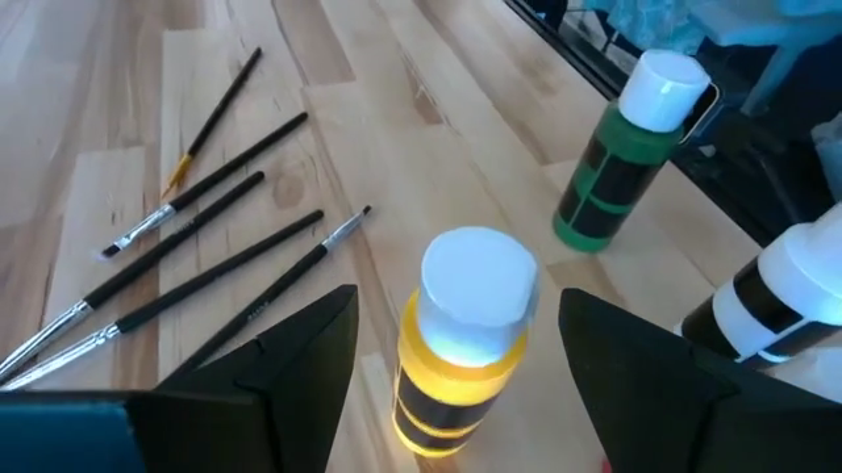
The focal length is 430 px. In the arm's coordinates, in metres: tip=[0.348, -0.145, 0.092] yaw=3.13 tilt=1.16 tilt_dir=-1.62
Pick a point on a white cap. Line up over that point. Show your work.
White cap: pixel (469, 334)
Spot straight below the gripper: (463, 314)
Error right in the picture ≈ -0.001 m
Error up in the picture ≈ -0.014 m
Picture right, in the arm's axes = (cos(yaw), sin(yaw)) = (cos(3.13), sin(3.13)) = (-1.000, 0.012)
Picture up, in the arm's axes = (-sin(yaw), cos(yaw)) = (-0.012, -1.000)
Move = error right × picture right + error up × picture up = -0.001 × (-1.000, 0.012) + (-0.014) × (-0.012, -1.000) = (0.001, 0.014) m
Target = tip + move = (0.348, -0.145) + (0.001, 0.014) = (0.349, -0.131) m
Distance to move = √(0.001² + 0.014²) = 0.014 m
Lined up before moving (within 0.02 m)? 0.014 < 0.02, so yes
